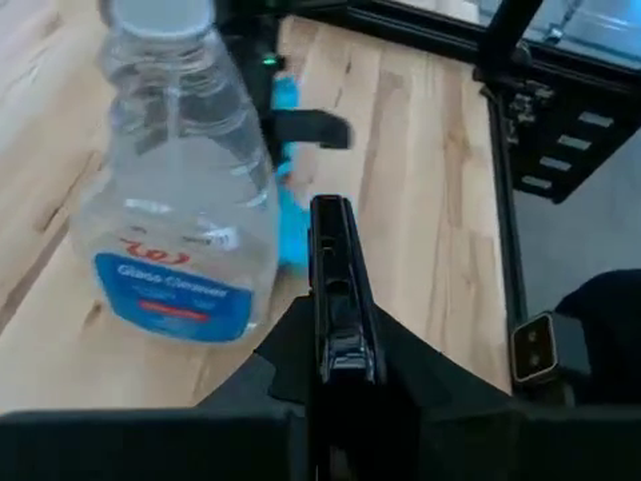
Distance from the point at (414, 173) to the point at (285, 342)? In cm, please. Answer in JSON.
Answer:
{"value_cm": 40.9}
Tell which is farther away: the point at (56, 372) or the point at (612, 247). Answer in JSON.
Answer:
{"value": "point at (612, 247)"}
Checking: how far is the point at (23, 143) from my camera right now? In cm, please. Answer in JSON.
Answer:
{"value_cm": 37.6}
